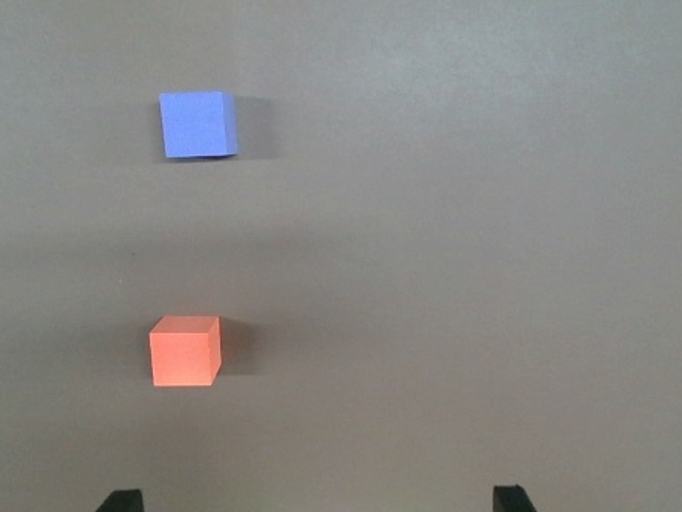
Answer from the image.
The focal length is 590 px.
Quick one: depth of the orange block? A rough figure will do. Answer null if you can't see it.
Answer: 63 centimetres.
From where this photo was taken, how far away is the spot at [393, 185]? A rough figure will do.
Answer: 64 centimetres.
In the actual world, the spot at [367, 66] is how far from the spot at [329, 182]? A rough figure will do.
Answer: 13 centimetres.
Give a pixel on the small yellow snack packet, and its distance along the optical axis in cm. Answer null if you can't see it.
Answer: null
